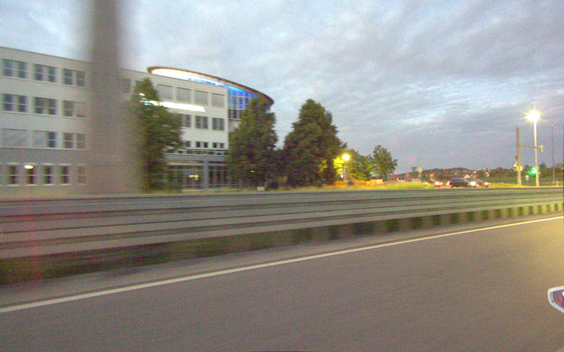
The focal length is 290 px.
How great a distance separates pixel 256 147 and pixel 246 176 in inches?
143

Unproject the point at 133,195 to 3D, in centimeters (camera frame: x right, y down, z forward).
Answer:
(-242, 27, 463)

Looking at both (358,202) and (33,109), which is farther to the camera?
(33,109)

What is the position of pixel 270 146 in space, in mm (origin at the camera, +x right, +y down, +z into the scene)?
(-1669, -3700, 35050)

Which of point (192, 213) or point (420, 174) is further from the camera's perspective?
point (420, 174)

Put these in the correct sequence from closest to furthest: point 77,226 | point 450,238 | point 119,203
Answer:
point 77,226 → point 119,203 → point 450,238

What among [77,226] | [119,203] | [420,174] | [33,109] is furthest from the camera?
[420,174]

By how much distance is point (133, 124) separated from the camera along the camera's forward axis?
17.3 feet

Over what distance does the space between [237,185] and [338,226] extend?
36.0 metres

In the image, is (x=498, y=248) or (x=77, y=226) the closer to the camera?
(x=77, y=226)

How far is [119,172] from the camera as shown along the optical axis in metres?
5.08

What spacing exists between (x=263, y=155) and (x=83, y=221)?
30868mm

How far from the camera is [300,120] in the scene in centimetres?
3729

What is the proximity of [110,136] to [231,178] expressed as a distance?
119 ft

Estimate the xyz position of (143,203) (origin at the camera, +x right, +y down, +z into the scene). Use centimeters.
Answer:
(-217, 38, 446)

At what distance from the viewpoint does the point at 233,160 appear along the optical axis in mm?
35976

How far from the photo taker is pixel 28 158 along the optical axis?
28.1 meters

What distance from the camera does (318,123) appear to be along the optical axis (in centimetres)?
3868

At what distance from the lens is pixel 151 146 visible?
77.5 ft

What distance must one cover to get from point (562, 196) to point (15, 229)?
1965cm

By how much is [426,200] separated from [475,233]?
4.72 feet

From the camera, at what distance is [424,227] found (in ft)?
28.2

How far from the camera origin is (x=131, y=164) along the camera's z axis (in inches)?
204
